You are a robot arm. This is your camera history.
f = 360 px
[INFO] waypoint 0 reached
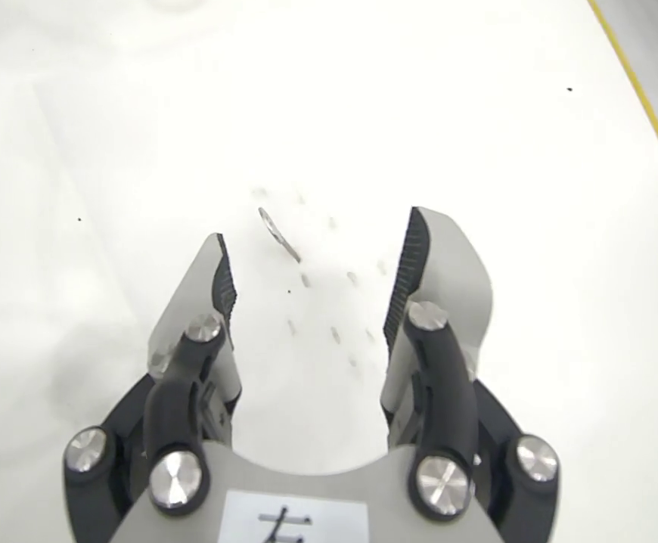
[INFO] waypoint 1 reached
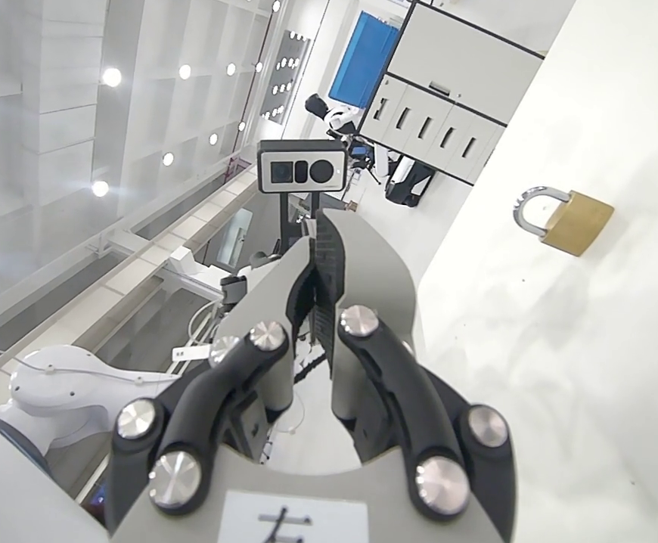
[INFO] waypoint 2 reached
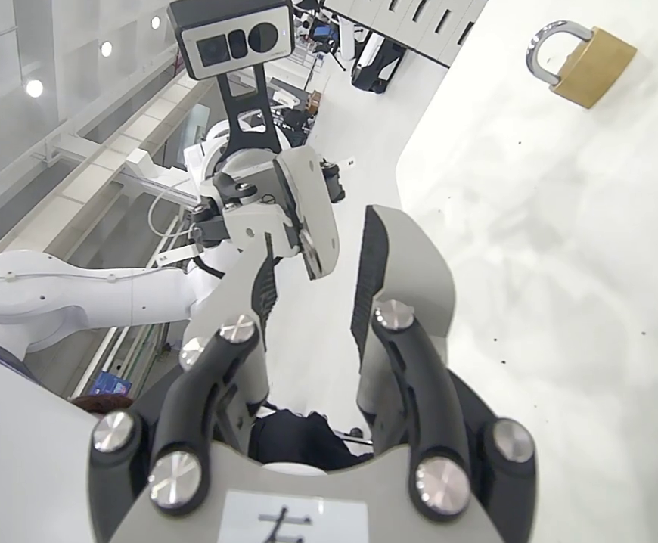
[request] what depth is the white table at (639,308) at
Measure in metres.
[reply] It's about 0.189m away.
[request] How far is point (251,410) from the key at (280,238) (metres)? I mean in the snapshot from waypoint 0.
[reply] About 0.077m apart.
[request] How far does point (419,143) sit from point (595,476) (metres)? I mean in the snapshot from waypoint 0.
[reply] About 0.202m apart.
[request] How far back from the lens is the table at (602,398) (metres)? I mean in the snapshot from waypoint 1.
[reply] The camera is 0.229m from the table at (602,398).
